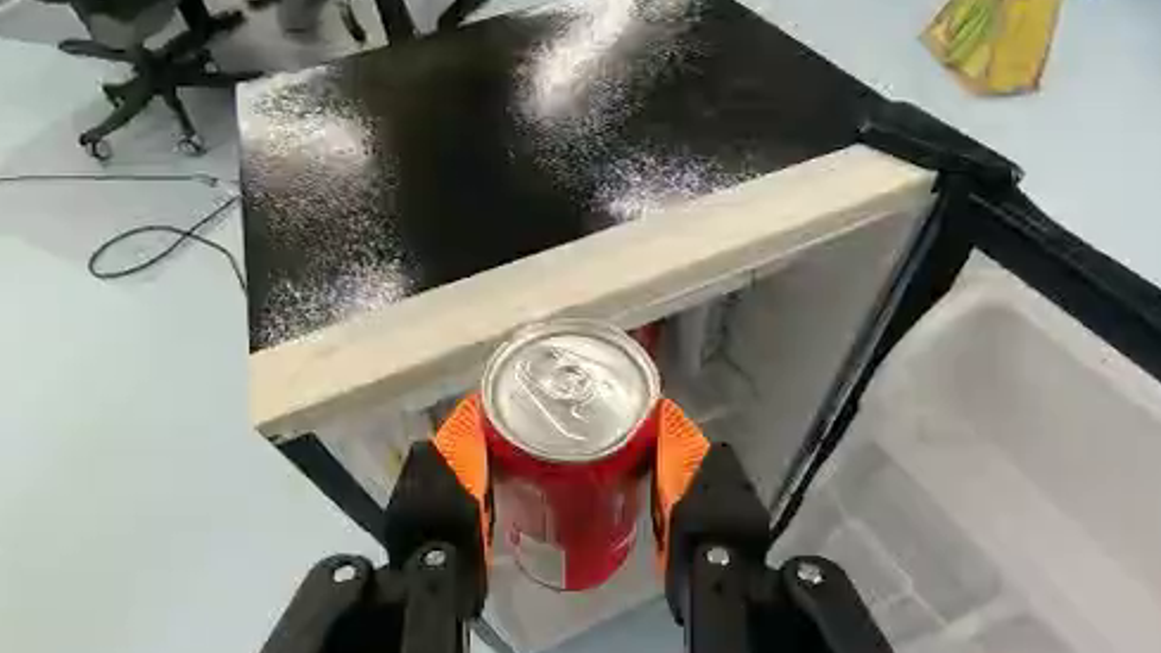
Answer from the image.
Judging from the image, how far is the fridge at 1050,471 from the silver lid at 568,388? No need to be exact. 38 centimeters.
How much is the width of the silver lid? No need to be exact. 5 centimeters.
